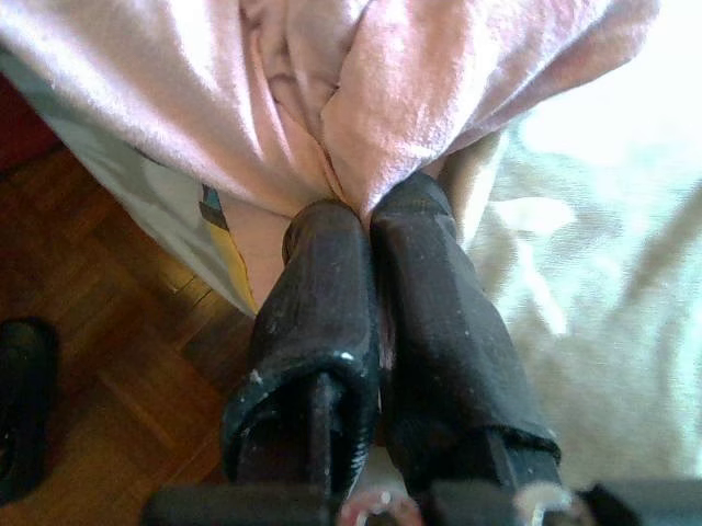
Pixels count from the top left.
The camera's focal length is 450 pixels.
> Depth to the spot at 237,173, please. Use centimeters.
9.4 centimeters.
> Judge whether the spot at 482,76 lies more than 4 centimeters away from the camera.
Yes.
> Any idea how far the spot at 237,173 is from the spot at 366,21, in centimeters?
4.1 centimeters.
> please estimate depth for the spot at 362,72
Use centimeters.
7.3 centimeters.
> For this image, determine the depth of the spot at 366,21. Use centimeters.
7.3 centimeters.
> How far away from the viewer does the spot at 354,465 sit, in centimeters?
6.4 centimeters.
